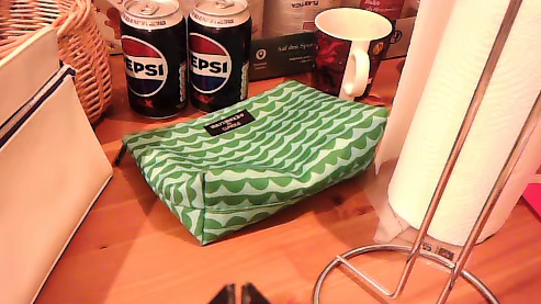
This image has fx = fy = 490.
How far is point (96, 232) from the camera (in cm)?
39.3
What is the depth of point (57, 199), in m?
0.36
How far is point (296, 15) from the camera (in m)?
0.57
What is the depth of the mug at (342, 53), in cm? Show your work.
Actual size: about 6.9 cm
Opposite edges: (315, 52), (383, 55)
Size in pixels = sqrt((383 - 315)^2 + (55 - 52)^2) = 68 px
Distance from the camera = focal length * actual size / size in pixels = 490 * 6.9 / 68 = 49.7 cm
